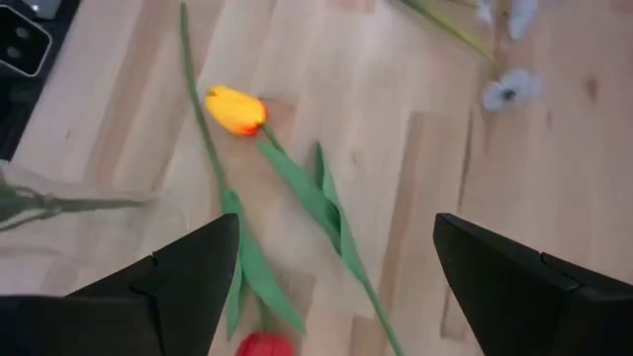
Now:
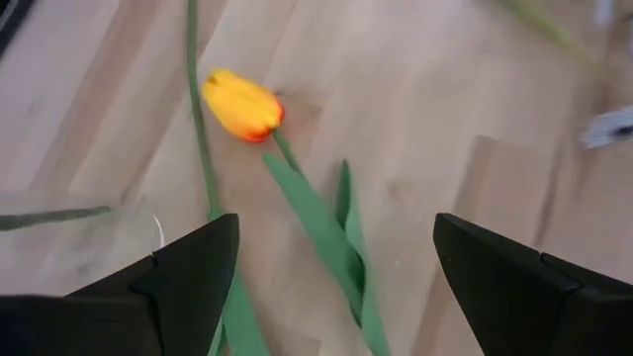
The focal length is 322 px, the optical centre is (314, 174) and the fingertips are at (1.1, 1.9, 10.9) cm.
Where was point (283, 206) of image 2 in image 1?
[274, 179]
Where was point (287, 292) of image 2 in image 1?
[286, 239]
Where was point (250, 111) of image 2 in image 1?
[242, 113]
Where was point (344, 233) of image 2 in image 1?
[321, 191]
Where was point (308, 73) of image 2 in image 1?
[282, 79]
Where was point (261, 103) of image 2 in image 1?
[250, 106]
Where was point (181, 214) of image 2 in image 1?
[198, 198]
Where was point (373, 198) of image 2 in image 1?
[341, 165]
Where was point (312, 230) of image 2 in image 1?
[298, 193]
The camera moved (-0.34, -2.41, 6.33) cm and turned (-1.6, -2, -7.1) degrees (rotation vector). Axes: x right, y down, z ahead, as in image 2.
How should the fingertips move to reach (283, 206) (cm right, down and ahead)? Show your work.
Same point in image 1: (274, 179)
Lens distortion: small
Corrected for the turn = (274, 179) rotated by (1.6, 2, 7.1) degrees = (286, 166)
Disparity in y = 166 - 206 = -40 px
Pixels from centre = 166 - 174 = -8 px
Depth = (focal length · move down - pixels from centre · move ahead) / disparity = (322 · (-2.41) - (-8) · 6.33) / (-40) = (-776.02 - (-50.64)) / (-40) = -725.38 / (-40) = 18.1 cm
Right of the camera = (x - centre x) · depth / focal length = (283 - 314) · 18.1 / 322 = -1.7 cm
Down from the camera = (y - centre y) · depth / focal length = (206 - 174) · 18.1 / 322 = 1.8 cm
Offset = (right, down, depth) - fingertips = (-1.7, 1.8, 18.1) - (1.1, 1.9, 10.9) = (-2.8, -0.1, 7.2) cm
Would closing now pinch that exact spot? no
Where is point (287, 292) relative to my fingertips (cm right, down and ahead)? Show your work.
Same point in image 1: (286, 239)
Lens distortion: small
Corrected for the turn = (286, 239) rotated by (1.6, 2, 7.1) degrees = (290, 226)
Disparity in y = 226 - 292 = -66 px
Pixels from centre = 226 - 174 = 52 px
Depth = (focal length · move down - pixels from centre · move ahead) / disparity = (322 · (-2.41) - 52 · 6.33) / (-66) = (-776.02 - 329.16) / (-66) = -1105.18 / (-66) = 16.7 cm
Right of the camera = (x - centre x) · depth / focal length = (287 - 314) · 16.7 / 322 = -1.4 cm
Down from the camera = (y - centre y) · depth / focal length = (292 - 174) · 16.7 / 322 = 6.1 cm
Offset = (right, down, depth) - fingertips = (-1.4, 6.1, 16.7) - (1.1, 1.9, 10.9) = (-2.5, 4.2, 5.8) cm
Would closing now pinch that exact spot? no
